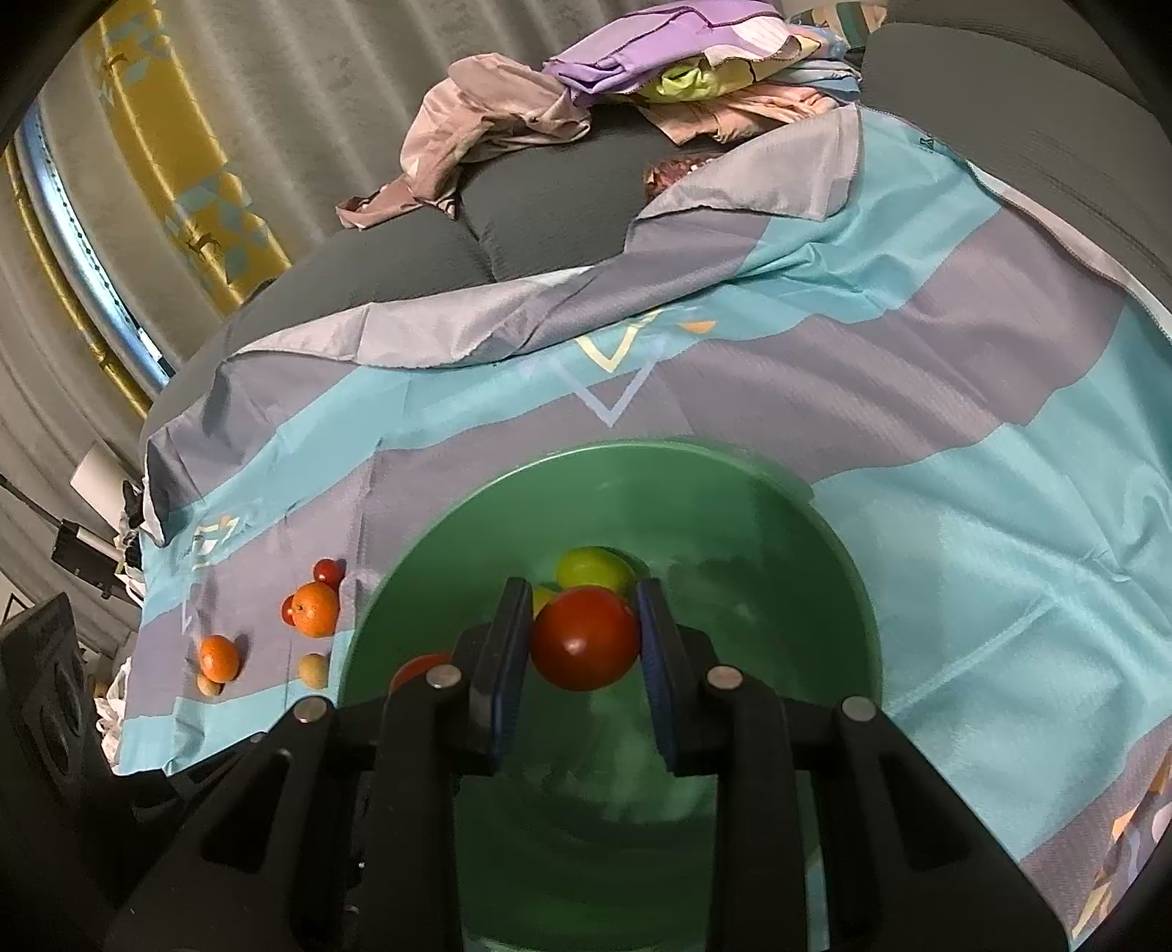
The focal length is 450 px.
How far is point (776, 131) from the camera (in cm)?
33.9
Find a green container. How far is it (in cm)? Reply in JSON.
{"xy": [584, 847], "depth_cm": 15.1}
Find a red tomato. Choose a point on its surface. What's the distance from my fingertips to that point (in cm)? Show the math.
Where the fingertips would meet: pixel (592, 603), depth ≈ 12.9 cm
Red tomato: pixel (584, 642), depth ≈ 10.5 cm
Forward = object depth - fingertip depth = 10.5 - 12.9 = -2.4 cm
Right of the fingertips ≈ -0.2 cm
Down from the fingertips ≈ 0.3 cm
Distance = sqrt(forward^2 + right^2 + down^2) = sqrt((-2.4)^2 + (-0.2)^2 + 0.3^2) = 2.4 cm
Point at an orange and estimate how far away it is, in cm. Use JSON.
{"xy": [315, 603], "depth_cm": 27.8}
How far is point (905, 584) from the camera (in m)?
0.18
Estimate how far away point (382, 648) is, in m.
0.18
